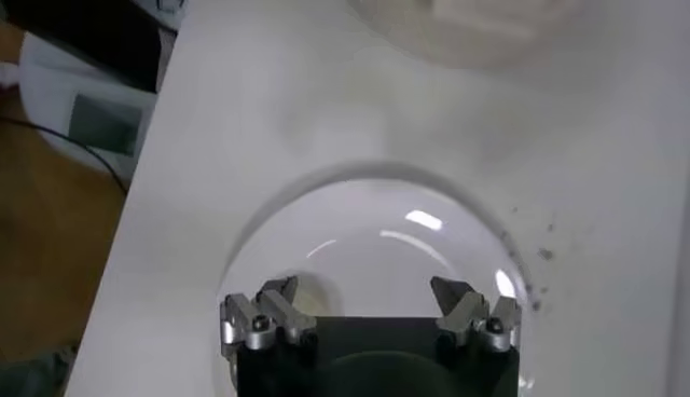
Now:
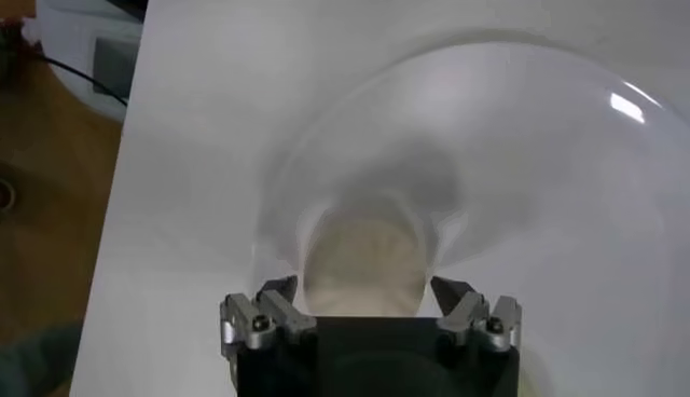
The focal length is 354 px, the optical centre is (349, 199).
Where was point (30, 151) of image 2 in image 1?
out of view
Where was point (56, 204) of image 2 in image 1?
[11, 240]
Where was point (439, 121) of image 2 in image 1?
[348, 219]
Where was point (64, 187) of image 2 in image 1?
[21, 223]
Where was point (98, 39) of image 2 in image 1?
[79, 96]
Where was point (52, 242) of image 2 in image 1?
[0, 278]
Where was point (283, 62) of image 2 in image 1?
[244, 171]
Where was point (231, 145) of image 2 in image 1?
[203, 227]
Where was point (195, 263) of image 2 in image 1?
[170, 314]
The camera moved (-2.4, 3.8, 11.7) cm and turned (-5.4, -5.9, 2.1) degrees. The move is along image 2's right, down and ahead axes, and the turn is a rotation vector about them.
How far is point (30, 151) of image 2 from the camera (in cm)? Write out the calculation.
Match in image 1: out of view, so can't triangulate
Depth ≈ 105.6 cm
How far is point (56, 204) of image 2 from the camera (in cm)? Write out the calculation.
Match in image 1: (11, 240)
Lens distortion: small
Without the rotation = (11, 240) rotated by (5.4, 5.9, -2.1) degrees = (78, 215)
Parallax in x = 78 − 56 = 22 px
Pixels from centre = 78 − 349 = -271 px
Depth = (focal length × move right − pixels from centre × move ahead) ÷ parallax = (354 × (-2.4) − (-271) × 11.7) ÷ 22 = (-849.6 − (-3170.7)) ÷ 22 = 2321.1 ÷ 22 = 105.5 cm
